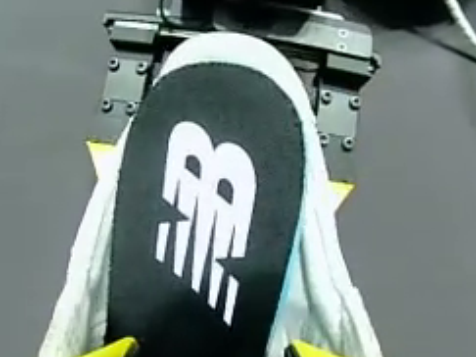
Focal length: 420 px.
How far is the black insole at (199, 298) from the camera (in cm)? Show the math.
Real span ≈ 5.0 cm
Opposite edges: (111, 288), (276, 308)
Span in pixels = √((276 - 111)² + (308 - 288)²) = 166 px
Distance from the camera = focal length × real span / span in pixels = 420 × 5.0 / 166 = 12.7 cm
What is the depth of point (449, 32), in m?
0.327
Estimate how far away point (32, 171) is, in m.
0.227
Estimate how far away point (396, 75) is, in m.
0.291
